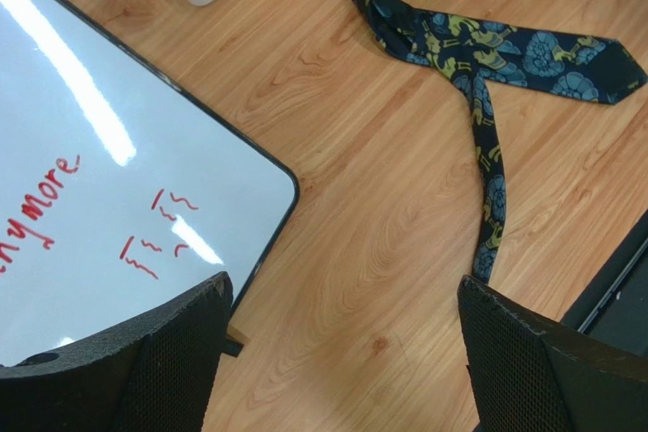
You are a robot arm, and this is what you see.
Suppose the arm on whichever side of the frame is closer handles the black teal-and-yellow paisley fabric necktie. Is that the left-side arm?
No
Which image half, right or left, should the arm drop a lid in so it is on the other side from the whiteboard at [109, 198]?
Right
